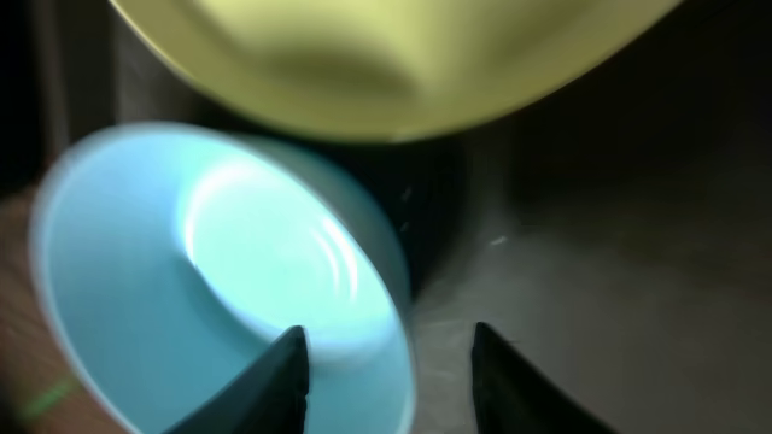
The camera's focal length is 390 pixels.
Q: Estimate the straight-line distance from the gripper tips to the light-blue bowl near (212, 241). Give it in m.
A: Close to 0.089 meters.
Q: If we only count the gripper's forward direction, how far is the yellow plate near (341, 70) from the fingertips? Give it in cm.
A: 5.4 centimeters forward.
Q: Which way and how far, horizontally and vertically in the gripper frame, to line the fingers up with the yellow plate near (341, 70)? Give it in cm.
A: You'd move 1.2 centimeters left and 6.2 centimeters up.
